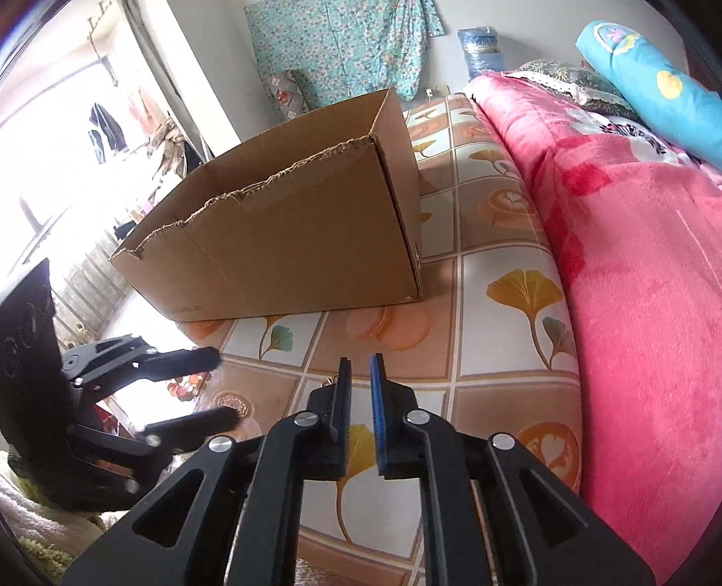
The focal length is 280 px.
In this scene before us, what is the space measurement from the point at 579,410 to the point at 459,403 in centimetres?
6.7

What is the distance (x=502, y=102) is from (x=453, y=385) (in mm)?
464

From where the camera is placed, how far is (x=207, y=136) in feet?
4.75

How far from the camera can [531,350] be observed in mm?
123

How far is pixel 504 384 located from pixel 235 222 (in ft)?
0.57

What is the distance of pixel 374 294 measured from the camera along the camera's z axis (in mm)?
186

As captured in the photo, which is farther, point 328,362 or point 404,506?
point 328,362

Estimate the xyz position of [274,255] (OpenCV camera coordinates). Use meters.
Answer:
(-0.053, -0.027, 0.168)

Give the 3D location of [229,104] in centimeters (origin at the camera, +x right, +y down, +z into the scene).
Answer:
(-83.0, -124.5, 132.1)

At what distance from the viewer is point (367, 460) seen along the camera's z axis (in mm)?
129

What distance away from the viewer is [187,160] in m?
1.58

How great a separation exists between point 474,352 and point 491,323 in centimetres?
2.0

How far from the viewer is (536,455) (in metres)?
0.09

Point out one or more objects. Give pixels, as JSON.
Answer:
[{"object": "bead bracelet", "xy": [184, 389]}]

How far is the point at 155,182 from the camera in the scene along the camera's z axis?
1494 mm

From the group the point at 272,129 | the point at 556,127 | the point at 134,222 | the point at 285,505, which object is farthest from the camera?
the point at 134,222

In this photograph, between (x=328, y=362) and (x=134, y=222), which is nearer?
(x=328, y=362)

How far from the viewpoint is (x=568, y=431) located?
3.60 inches
